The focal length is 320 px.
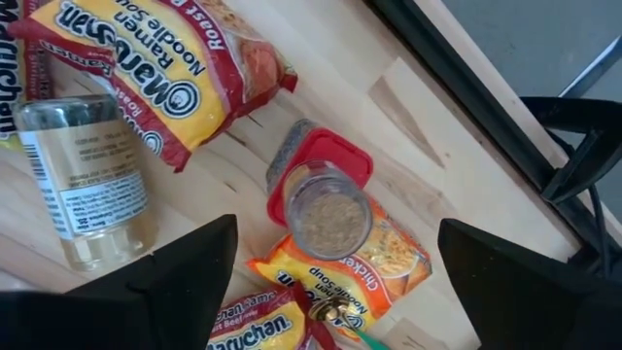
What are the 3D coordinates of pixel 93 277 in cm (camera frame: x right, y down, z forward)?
(-18.8, 8.8, 27.0)

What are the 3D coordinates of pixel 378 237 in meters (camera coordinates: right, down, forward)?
(0.059, 0.053, 0.274)

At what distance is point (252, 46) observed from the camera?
0.673 ft

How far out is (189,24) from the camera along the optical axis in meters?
0.184

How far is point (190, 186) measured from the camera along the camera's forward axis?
0.864 ft

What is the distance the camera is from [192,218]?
271mm

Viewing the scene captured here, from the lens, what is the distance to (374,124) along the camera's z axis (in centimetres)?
27.3

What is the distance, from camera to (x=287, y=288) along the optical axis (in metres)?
0.277

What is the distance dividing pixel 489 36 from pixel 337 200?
1319mm

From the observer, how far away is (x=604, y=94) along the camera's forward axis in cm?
128.7

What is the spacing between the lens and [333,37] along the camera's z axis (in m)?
0.250

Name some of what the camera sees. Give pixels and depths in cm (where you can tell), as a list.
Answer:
- clear bottle (83, 175)
- jar (326, 206): 14.0 cm
- orange ramen packet (384, 257): 27.5 cm

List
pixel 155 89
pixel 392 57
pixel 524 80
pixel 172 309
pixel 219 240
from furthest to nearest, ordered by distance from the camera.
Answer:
pixel 524 80
pixel 392 57
pixel 155 89
pixel 219 240
pixel 172 309

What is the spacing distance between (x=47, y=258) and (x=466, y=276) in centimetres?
31.8

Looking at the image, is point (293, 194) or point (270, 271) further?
point (270, 271)

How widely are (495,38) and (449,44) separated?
1154mm

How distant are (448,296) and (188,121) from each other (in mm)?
310

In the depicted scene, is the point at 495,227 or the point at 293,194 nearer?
the point at 293,194
